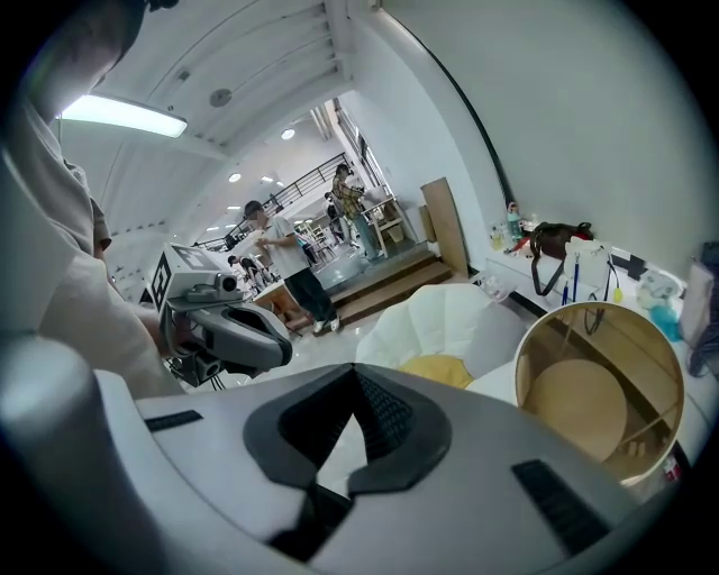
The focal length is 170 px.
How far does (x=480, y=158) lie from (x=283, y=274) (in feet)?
6.437

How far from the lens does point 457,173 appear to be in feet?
3.406

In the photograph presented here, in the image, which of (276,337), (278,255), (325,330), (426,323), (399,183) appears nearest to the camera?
(276,337)

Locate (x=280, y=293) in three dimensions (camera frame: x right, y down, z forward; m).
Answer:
(-1.053, 0.161, 2.223)

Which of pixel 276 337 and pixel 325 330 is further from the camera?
pixel 325 330

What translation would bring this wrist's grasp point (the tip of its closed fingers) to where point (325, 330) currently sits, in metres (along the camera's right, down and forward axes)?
(-0.389, 0.556, 1.953)

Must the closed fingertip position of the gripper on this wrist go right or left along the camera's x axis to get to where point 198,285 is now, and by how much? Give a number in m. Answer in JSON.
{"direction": "left", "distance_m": 0.184}

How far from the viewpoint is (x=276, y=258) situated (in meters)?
1.646

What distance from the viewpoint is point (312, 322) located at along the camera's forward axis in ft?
7.820

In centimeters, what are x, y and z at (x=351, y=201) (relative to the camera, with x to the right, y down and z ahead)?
(-9.1, -125.6, 251.0)

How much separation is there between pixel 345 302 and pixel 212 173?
2762 mm

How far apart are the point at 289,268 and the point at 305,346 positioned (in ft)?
3.373

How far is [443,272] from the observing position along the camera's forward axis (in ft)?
5.906

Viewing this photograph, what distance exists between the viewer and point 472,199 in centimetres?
104.1

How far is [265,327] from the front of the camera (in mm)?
170

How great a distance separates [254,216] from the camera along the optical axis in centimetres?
151.4

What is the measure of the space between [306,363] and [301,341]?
482 mm

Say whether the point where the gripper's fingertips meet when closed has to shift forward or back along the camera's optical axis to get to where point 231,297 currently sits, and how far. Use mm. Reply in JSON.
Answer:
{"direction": "forward", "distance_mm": 88}

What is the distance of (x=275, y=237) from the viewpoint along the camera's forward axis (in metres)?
1.576

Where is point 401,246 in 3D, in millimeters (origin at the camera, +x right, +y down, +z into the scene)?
(730, -581, 2697)

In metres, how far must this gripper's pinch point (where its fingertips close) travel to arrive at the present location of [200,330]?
0.141

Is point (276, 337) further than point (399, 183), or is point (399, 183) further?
point (399, 183)

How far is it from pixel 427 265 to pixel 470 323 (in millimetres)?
1496

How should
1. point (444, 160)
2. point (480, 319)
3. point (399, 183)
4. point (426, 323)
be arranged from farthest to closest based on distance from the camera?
1. point (399, 183)
2. point (444, 160)
3. point (426, 323)
4. point (480, 319)

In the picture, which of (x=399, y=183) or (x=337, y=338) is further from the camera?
(x=399, y=183)

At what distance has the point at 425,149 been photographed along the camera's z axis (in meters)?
1.268

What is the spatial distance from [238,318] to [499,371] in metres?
0.813
